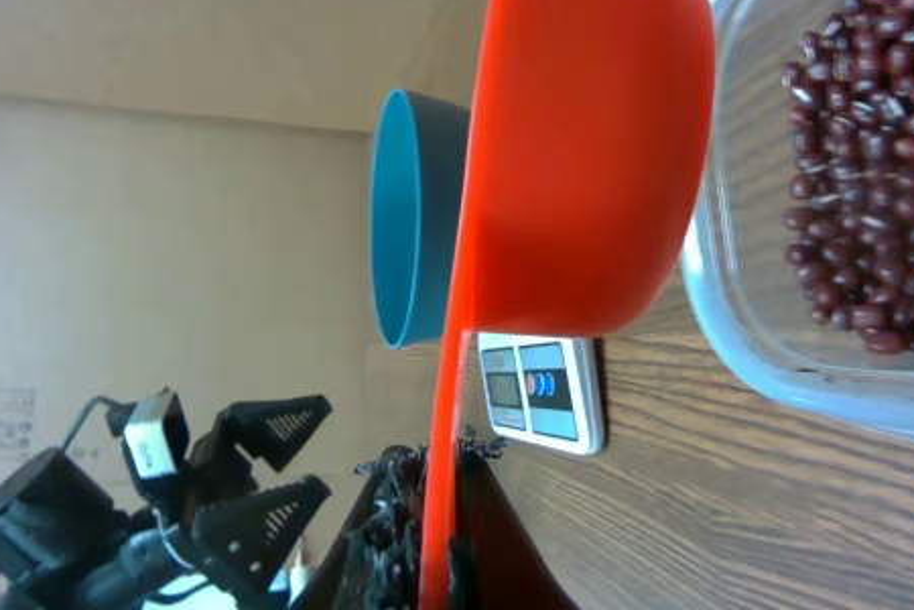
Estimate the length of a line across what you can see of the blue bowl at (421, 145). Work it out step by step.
Real size ≈ 14.7 cm
Edges: (400, 347), (425, 96)
Size in the image = √((425 − 400)² + (347 − 96)²) = 252 px
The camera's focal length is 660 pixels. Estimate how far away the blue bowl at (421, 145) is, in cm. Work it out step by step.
Depth = focal length × real size ÷ size in the image = 660 × 14.7 ÷ 252 = 38.5 cm
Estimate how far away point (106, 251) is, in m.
1.124
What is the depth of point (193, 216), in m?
1.150
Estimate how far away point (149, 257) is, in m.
1.136
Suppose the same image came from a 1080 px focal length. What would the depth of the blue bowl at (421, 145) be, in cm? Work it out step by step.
Depth = focal length × real size ÷ size in the image = 1080 × 14.7 ÷ 252 = 63.0 cm
